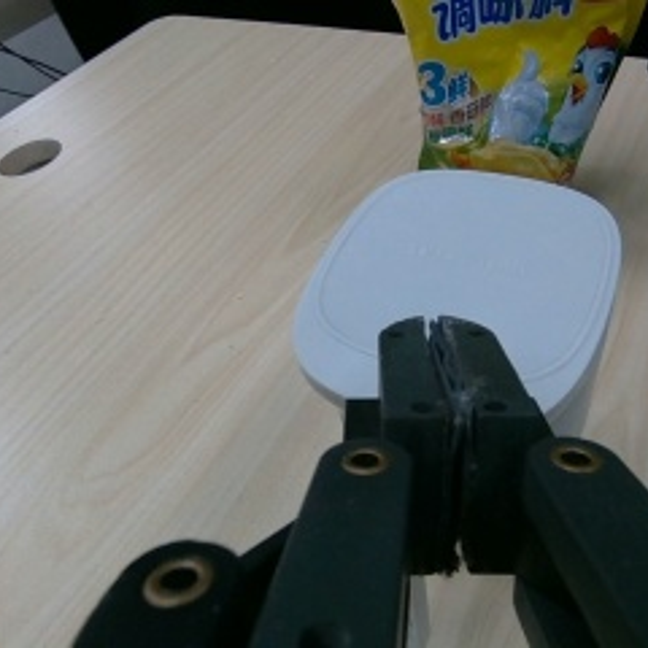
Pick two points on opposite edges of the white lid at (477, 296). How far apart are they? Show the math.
Physical span ≈ 7.5 cm
Endpoints: (312, 275), (612, 314)
Span in the image = √((612 - 312)² + (314 - 275)²) = 303 px
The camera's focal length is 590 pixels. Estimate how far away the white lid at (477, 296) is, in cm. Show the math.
Distance from the camera = focal length × physical span / span in the image = 590 × 7.5 / 303 = 14.6 cm
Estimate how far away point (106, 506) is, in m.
0.246
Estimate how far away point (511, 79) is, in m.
0.271
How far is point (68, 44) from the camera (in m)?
1.471
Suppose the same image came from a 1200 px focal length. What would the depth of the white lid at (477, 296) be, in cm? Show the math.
Distance from the camera = focal length × physical span / span in the image = 1200 × 7.5 / 303 = 29.7 cm
